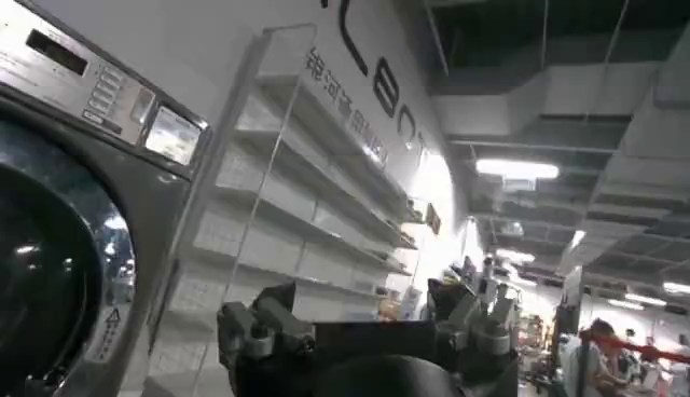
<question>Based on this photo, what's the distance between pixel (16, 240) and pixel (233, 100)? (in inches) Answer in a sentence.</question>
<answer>The distance from pixel (16, 240) to pixel (233, 100) is 58.8 in.</answer>
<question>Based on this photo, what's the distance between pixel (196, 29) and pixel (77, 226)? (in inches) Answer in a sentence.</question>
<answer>The distance from pixel (196, 29) to pixel (77, 226) is 55.9 in.</answer>
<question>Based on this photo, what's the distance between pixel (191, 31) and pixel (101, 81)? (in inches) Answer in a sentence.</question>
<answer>The distance from pixel (191, 31) to pixel (101, 81) is 51.2 in.</answer>
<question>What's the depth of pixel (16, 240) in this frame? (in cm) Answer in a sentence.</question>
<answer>Pixel (16, 240) lies at roughly 56.1 cm from the camera.</answer>
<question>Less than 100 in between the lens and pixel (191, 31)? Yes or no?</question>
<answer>Yes</answer>
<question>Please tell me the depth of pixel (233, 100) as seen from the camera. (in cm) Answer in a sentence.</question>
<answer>Pixel (233, 100) has a depth from the camera of 191.8 cm.</answer>
